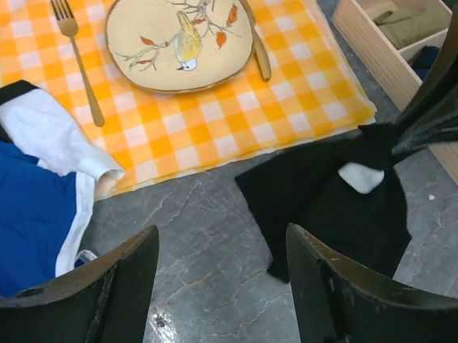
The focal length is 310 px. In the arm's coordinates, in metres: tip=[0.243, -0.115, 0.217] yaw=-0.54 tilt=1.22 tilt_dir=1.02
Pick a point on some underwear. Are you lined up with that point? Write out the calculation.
Underwear: pixel (317, 200)
Going straight down, the gripper lands at: (218, 273)
Error right in the picture ≈ 0.117 m
Error up in the picture ≈ 0.084 m
Picture right, in the arm's axes = (cos(yaw), sin(yaw)) = (cos(-0.54), sin(-0.54)) = (0.858, -0.514)
Picture up, in the arm's axes = (-sin(yaw), cos(yaw)) = (0.514, 0.858)
Move = error right · picture right + error up · picture up = 0.117 · (0.858, -0.514) + 0.084 · (0.514, 0.858) = (0.144, 0.012) m
Target = tip + move = (0.243, -0.115) + (0.144, 0.012) = (0.387, -0.103) m
Distance to move = √(0.144² + 0.012²) = 0.144 m
Lined up (within 0.02 m)? 0.144 ≥ 0.02, so no
